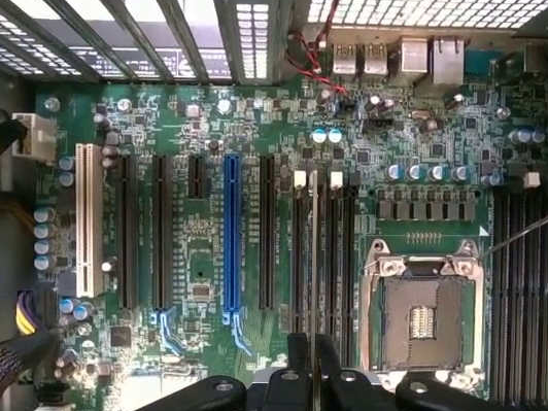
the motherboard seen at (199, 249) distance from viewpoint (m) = 0.241
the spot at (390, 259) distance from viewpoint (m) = 0.241
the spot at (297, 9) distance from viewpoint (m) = 0.191
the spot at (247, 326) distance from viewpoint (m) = 0.242
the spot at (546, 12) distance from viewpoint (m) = 0.192
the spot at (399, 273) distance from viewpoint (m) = 0.242
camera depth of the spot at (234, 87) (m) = 0.243
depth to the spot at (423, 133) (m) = 0.245
